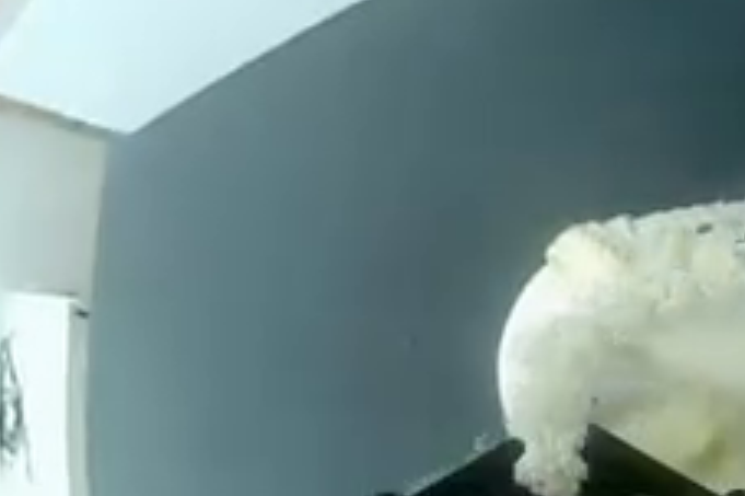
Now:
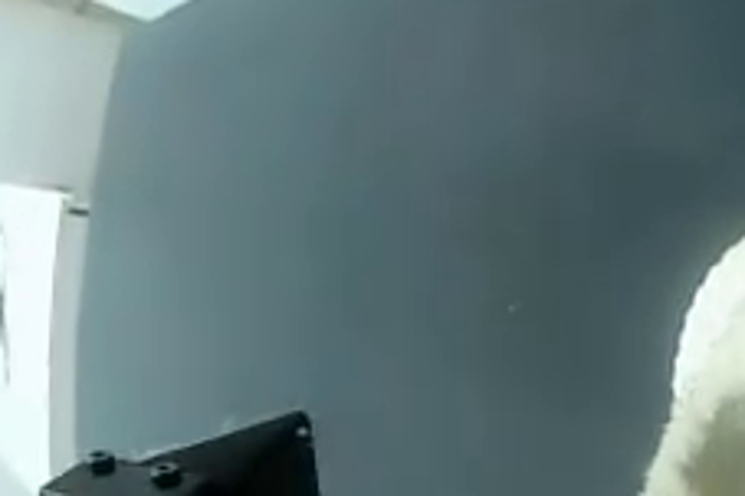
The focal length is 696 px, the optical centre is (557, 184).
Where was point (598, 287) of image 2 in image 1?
[473, 315]
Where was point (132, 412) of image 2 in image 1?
[136, 472]
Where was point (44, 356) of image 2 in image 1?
[63, 450]
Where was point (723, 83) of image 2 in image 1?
[555, 139]
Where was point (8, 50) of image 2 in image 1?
[9, 167]
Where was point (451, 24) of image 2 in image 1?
[358, 117]
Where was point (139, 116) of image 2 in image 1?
[127, 216]
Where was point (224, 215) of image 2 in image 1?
[200, 292]
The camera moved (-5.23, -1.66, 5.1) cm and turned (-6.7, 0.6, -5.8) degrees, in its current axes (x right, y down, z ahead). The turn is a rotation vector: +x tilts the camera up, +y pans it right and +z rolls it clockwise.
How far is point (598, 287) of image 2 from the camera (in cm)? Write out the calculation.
Same point in image 1: (473, 315)
Lens distortion: small
With the camera's turn undone = (473, 315) rotated by (6.7, -0.6, 5.8) degrees = (458, 223)
Disparity in x = 458 − 598 = -140 px
Pixels from centre = 458 − 557 = -99 px
Depth = (focal length × move right − pixels from centre × move ahead) ÷ disparity = (696 × (-5.23) − (-99) × 5.1) ÷ (-140) = (-3640.08 − (-504.9)) ÷ (-140) = -3135.18 ÷ (-140) = 22.4 cm
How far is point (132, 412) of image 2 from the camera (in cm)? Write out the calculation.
Same point in image 1: (136, 472)
Lens distortion: too large to triangulate
Depth by eye ≈ 35.2 cm
